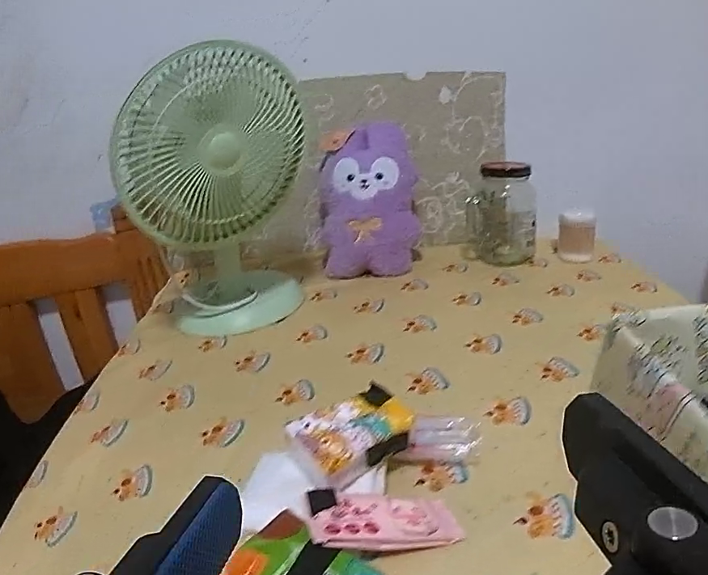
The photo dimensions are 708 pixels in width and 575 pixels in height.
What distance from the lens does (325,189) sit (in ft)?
2.296

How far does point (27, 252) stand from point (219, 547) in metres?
0.859

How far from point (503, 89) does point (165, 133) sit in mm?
510

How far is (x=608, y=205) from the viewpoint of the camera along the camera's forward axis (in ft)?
2.521

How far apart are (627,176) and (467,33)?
365 millimetres

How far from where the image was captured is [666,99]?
27.44 inches

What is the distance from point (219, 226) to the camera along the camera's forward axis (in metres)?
0.505

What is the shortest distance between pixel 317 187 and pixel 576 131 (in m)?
0.423

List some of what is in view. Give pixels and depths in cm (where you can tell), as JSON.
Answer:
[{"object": "glass jar", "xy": [506, 215]}, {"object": "green fan", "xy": [213, 195], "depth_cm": 48.0}, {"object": "pink packet", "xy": [387, 522], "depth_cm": 25.3}, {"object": "small white container", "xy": [577, 235], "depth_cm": 66.4}, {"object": "wooden headboard", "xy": [10, 308]}, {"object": "purple plush", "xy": [368, 203], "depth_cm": 66.4}]

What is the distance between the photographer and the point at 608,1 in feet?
2.108

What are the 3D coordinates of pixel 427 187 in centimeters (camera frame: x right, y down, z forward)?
(11.1, -15.7, 76.3)

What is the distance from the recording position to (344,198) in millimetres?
677

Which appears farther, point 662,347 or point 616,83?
point 616,83

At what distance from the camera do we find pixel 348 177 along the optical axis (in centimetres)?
68.0

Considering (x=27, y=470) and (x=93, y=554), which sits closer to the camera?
(x=93, y=554)

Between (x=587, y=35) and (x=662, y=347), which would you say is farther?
(x=587, y=35)

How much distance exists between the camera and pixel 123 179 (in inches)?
17.46

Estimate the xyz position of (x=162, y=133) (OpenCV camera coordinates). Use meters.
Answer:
(-0.189, -0.149, 0.443)
